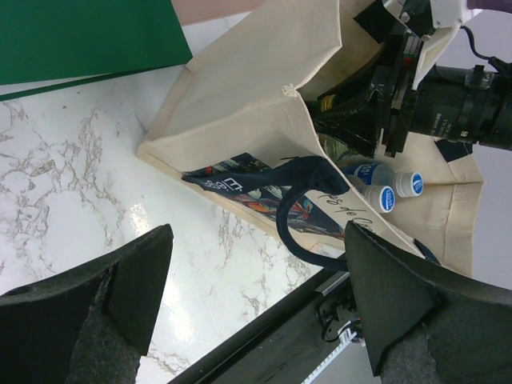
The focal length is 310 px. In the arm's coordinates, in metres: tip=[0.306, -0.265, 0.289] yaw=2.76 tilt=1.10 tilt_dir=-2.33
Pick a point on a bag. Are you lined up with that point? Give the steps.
Bag: at (232, 124)
Where the gripper would land if it went straight down: (123, 228)
Error right in the image ≈ 0.033 m
Error up in the image ≈ 0.081 m
Image right, in the arm's axes = (cos(yaw), sin(yaw)) = (cos(2.76), sin(2.76)) = (-0.928, 0.372)
Image up, in the arm's axes = (-sin(yaw), cos(yaw)) = (-0.372, -0.928)
Move = error right * image right + error up * image up = 0.033 * (-0.928, 0.372) + 0.081 * (-0.372, -0.928) = (-0.061, -0.063) m
New position = tip + move = (0.306, -0.265) + (-0.061, -0.063) = (0.245, -0.328) m
Length of the move = sqrt((-0.061)^2 + (-0.063)^2) = 0.088 m
Lined up (within 0.02 m)? 0.088 >= 0.02, so no
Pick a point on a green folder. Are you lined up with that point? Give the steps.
Green folder: at (54, 39)
Where the gripper would land if it went straight down: (123, 228)
Error right in the image ≈ -0.083 m
Error up in the image ≈ 0.180 m
Image right, in the arm's axes = (cos(yaw), sin(yaw)) = (cos(2.76), sin(2.76)) = (-0.928, 0.372)
Image up, in the arm's axes = (-sin(yaw), cos(yaw)) = (-0.372, -0.928)
Move = error right * image right + error up * image up = -0.083 * (-0.928, 0.372) + 0.180 * (-0.372, -0.928) = (0.010, -0.198) m
New position = tip + move = (0.306, -0.265) + (0.010, -0.198) = (0.316, -0.463) m
Length of the move = sqrt(0.010^2 + (-0.198)^2) = 0.198 m
Lined up (within 0.02 m)? 0.198 >= 0.02, so no
